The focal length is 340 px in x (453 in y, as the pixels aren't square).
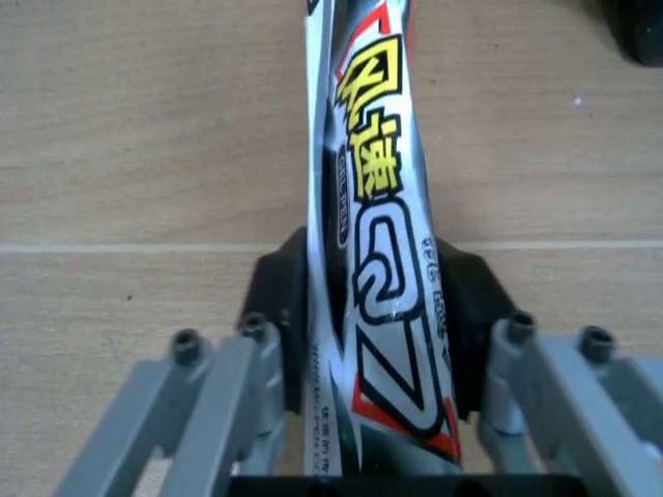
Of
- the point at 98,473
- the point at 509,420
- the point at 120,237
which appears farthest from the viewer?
the point at 120,237

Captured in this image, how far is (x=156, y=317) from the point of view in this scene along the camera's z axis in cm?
13.7

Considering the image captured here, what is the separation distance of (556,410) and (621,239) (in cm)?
11.4

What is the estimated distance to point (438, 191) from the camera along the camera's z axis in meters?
0.150

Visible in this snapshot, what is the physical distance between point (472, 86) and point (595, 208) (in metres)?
0.069

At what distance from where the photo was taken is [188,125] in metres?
0.157

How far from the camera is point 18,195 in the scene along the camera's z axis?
0.488 feet

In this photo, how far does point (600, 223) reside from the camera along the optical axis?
146mm

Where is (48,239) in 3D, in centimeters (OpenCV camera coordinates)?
(-12.2, -0.4, 14.4)

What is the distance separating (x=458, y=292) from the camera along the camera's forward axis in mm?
100

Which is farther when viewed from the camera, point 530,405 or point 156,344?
point 156,344

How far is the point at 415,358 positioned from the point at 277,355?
3.9 cm

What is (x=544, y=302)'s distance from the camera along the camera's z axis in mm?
138

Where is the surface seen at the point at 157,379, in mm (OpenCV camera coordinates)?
(-39, 22, 76)

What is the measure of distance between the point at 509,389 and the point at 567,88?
13.5 centimetres

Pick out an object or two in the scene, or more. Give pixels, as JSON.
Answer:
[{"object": "flattened tube", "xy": [378, 258]}]

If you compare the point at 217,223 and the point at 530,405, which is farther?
the point at 217,223

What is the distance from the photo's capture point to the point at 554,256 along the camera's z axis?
0.143 meters
